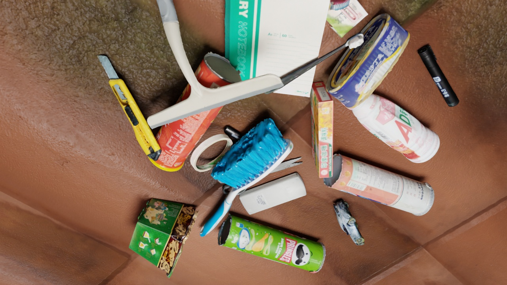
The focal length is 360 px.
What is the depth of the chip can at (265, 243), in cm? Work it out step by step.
Edge pixels: (220, 228), (324, 259)
Physical size across the view ~ 24.2 cm
Size in the image = sqrt((324 - 220)**2 + (259 - 228)**2) = 109 px
Depth = focal length * physical size / size in the image = 360 * 24.2 / 109 = 79.9 cm
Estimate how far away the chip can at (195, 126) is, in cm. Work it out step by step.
Edge pixels: (228, 60), (156, 166)
Physical size across the view ~ 21.5 cm
Size in the image = sqrt((228 - 156)**2 + (166 - 60)**2) = 128 px
Depth = focal length * physical size / size in the image = 360 * 21.5 / 128 = 60.5 cm
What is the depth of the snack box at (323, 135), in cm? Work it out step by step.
Edge pixels: (322, 81), (321, 178)
Physical size across the view ~ 17.2 cm
Size in the image = sqrt((322 - 321)**2 + (178 - 81)**2) = 97 px
Depth = focal length * physical size / size in the image = 360 * 17.2 / 97 = 63.8 cm
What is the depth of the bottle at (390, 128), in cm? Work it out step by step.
Edge pixels: (362, 102), (434, 155)
Physical size across the view ~ 16.1 cm
Size in the image = sqrt((434 - 362)**2 + (155 - 102)**2) = 89 px
Depth = focal length * physical size / size in the image = 360 * 16.1 / 89 = 65.1 cm
